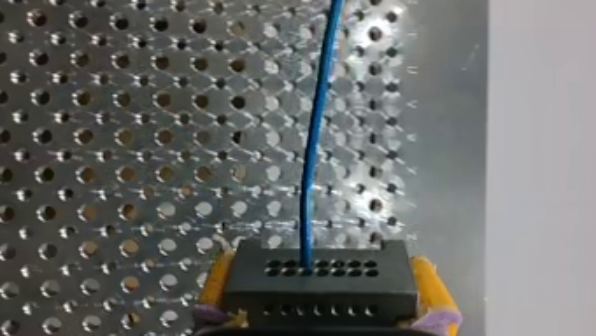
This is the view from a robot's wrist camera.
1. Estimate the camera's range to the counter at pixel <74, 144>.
approx. 283 mm
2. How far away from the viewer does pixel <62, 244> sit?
approx. 282 mm
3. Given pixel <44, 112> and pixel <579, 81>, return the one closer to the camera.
pixel <44, 112>
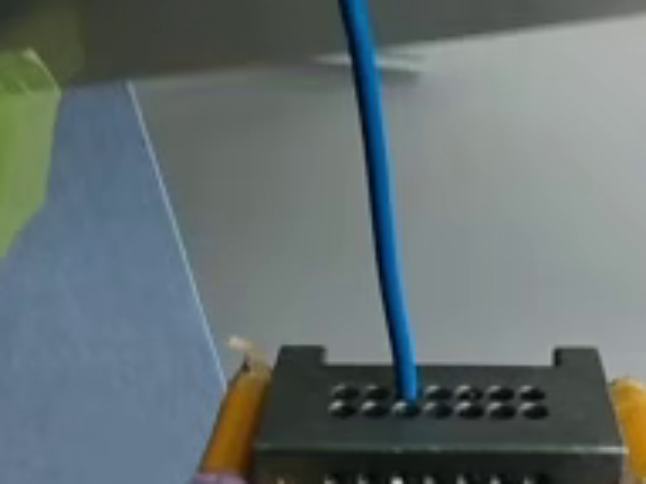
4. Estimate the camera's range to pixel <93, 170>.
approx. 542 mm
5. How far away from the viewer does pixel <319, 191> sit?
approx. 688 mm
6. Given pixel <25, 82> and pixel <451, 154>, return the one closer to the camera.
pixel <25, 82>
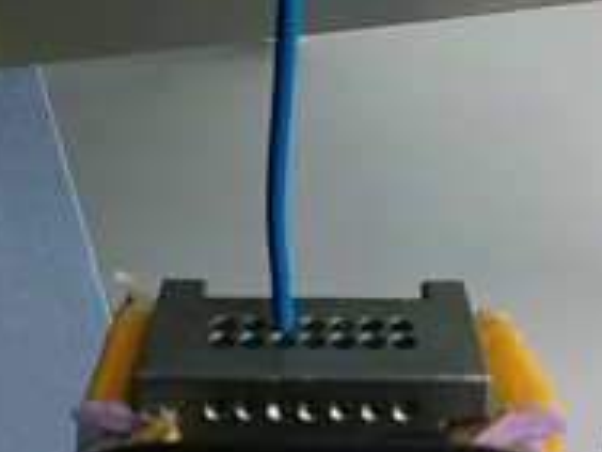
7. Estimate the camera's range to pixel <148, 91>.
approx. 622 mm
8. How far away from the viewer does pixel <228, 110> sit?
approx. 639 mm
